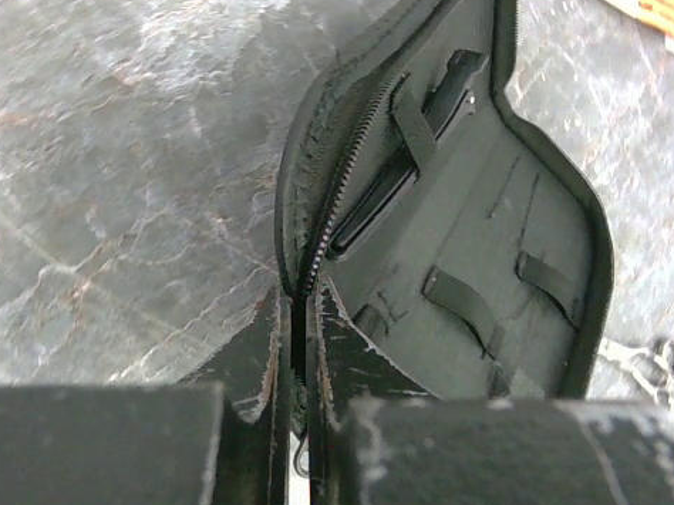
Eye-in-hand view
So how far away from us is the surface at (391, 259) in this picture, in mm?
From where the picture was taken, the surface at (391, 259) is about 201 millimeters away.
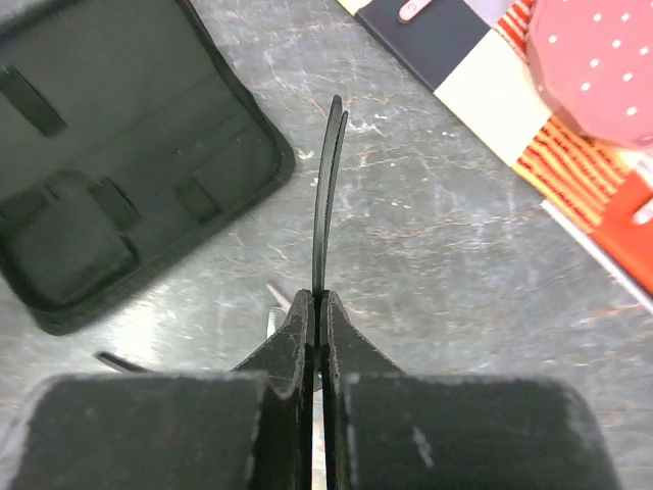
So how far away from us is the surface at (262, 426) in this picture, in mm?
From where the picture was taken, the surface at (262, 426) is about 37 millimeters away.
